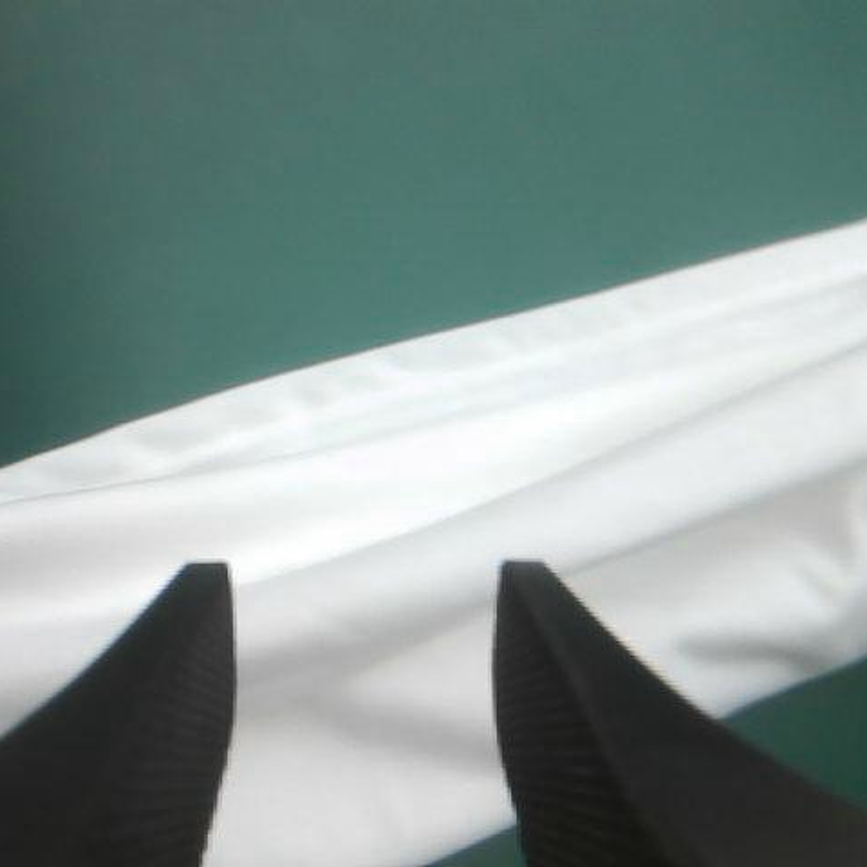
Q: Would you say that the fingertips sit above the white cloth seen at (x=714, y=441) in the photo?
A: No.
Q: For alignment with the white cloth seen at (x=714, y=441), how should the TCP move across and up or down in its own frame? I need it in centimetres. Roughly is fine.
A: The in-plane displacement from the gripper axis to the white cloth seen at (x=714, y=441) amounts to 12 cm to the right and 5 cm down.
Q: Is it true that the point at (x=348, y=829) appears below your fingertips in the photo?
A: Yes.
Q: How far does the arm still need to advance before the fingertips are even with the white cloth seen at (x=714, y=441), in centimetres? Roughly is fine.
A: Measured along the approach axis, the fingertips are short of the white cloth seen at (x=714, y=441) by 17 cm.
